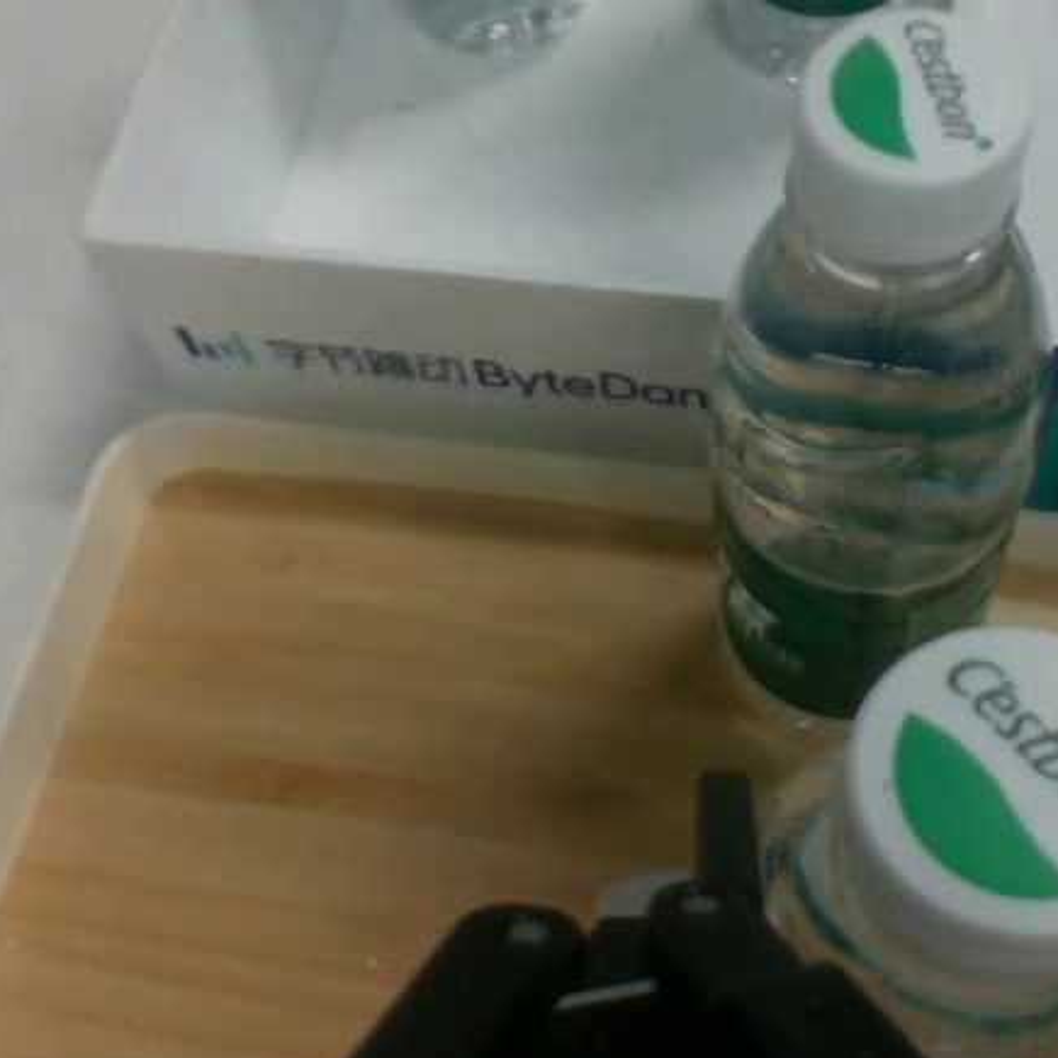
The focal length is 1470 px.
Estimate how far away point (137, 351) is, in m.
0.43
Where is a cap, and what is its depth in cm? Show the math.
Pixel: (918, 96)
Opposite edges: (798, 132), (1030, 132)
Apparent size = 1030 - 798 = 232 px
Real size ~ 3.1 cm
Distance from the camera = focal length * real size / apparent size = 1470 * 3.1 / 232 = 19.6 cm
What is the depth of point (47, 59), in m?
0.48
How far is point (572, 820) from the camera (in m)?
0.35
